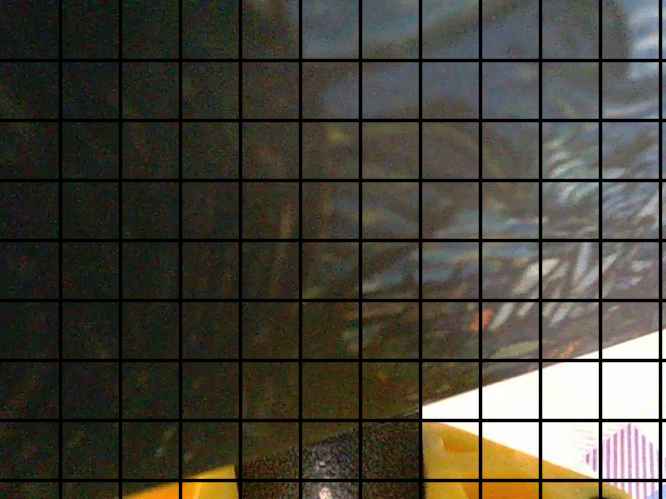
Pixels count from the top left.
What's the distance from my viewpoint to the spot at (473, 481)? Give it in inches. The camera is 2.6in from the spot at (473, 481).
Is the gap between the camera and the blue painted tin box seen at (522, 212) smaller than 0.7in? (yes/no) No.
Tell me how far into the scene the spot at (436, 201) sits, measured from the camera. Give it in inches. Close to 1.6in.
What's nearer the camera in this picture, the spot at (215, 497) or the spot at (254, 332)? Looks like the spot at (254, 332).
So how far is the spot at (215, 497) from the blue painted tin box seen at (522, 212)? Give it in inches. About 2.1in apart.
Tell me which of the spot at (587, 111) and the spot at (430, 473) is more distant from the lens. That's the spot at (430, 473).
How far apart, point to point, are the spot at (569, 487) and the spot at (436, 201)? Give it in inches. Straight line: 1.8in.
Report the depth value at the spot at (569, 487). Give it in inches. 2.4in, roughly.
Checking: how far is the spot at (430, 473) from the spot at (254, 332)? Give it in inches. My estimate is 1.6in.
